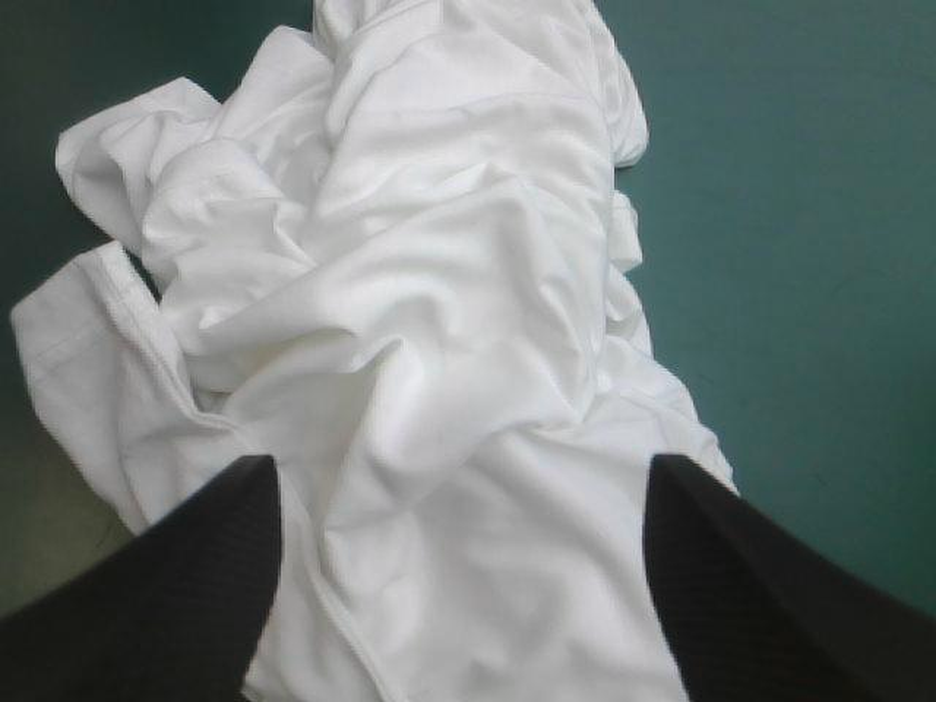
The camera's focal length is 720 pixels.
L/R offset to the T-shirt at (424, 293) from the tips? [millimetres] A rough figure will do. Answer in a sentence. -> Measured left/right from the fingertips, the T-shirt at (424, 293) sits 12 mm to the left.
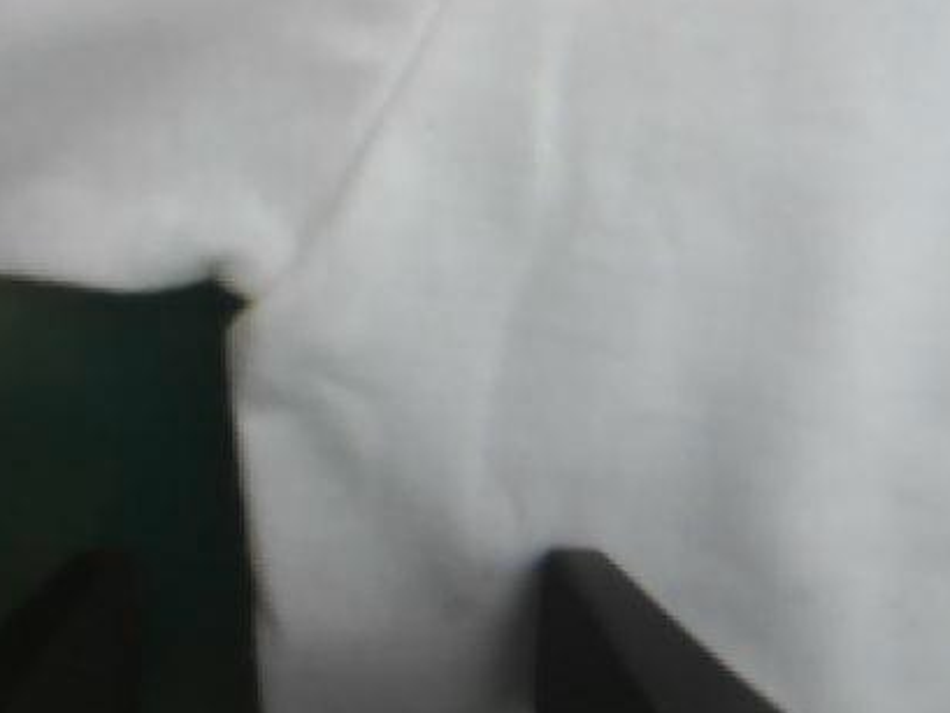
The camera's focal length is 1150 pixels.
L/R offset to the T-shirt at (649, 179) from the tips? [millimetres] A rough figure will do. Answer in a sentence. -> Measured left/right from the fingertips, the T-shirt at (649, 179) sits 29 mm to the right.
